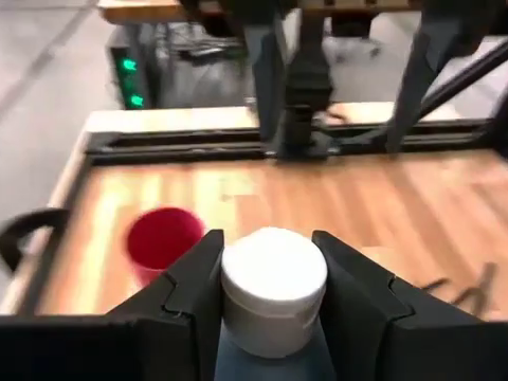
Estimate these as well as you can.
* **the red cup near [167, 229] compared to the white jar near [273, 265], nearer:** the white jar
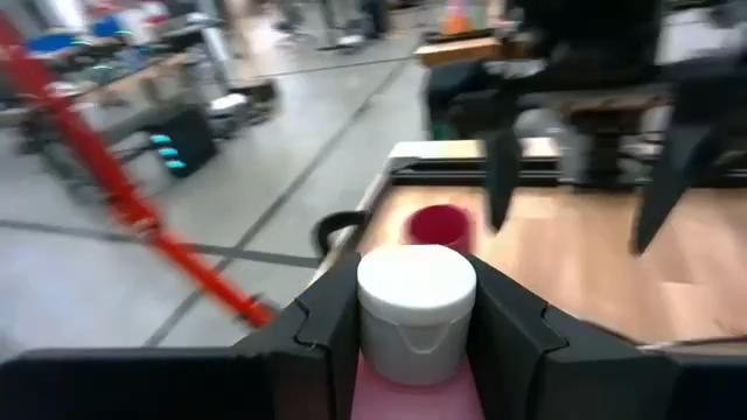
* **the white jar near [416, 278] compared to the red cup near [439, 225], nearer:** the white jar
